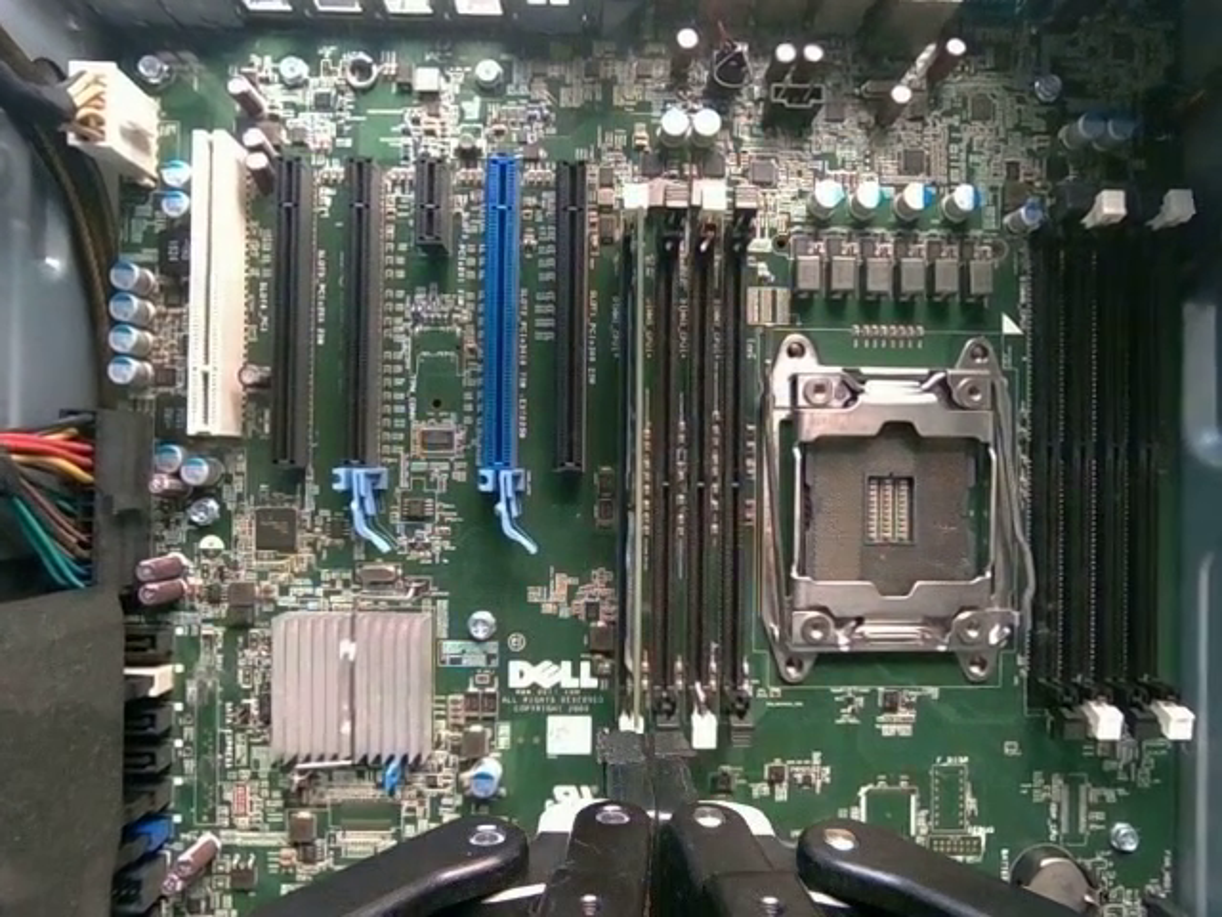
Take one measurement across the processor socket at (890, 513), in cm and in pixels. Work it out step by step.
Physical span: about 8.3 cm
Endpoints: (890, 369), (890, 650)
Span in pixels = 650 - 369 = 281 px
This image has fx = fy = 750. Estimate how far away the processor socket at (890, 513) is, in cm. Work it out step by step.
Distance = focal length * physical span / span in pixels = 750 * 8.3 / 281 = 22.2 cm
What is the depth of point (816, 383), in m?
0.222
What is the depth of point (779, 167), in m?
0.228
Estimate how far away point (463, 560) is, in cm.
22.4
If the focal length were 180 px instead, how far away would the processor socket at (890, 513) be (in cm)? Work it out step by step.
Distance = focal length * physical span / span in pixels = 180 * 8.3 / 281 = 5.3 cm
